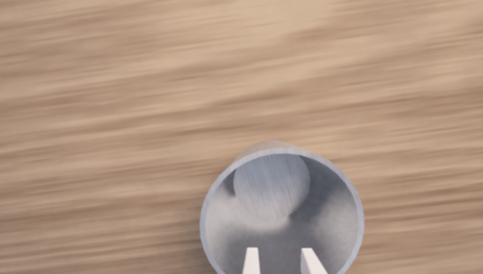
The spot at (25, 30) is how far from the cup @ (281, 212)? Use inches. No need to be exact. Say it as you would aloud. nine inches
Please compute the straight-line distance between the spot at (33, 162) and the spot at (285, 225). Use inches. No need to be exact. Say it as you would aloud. eight inches
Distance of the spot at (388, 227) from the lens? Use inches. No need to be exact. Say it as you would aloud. eleven inches
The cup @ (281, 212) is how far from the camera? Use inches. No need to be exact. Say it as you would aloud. eleven inches
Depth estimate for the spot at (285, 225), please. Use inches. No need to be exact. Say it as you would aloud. eleven inches
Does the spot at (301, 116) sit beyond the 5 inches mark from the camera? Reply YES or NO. YES
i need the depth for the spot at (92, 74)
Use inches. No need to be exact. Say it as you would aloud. ten inches
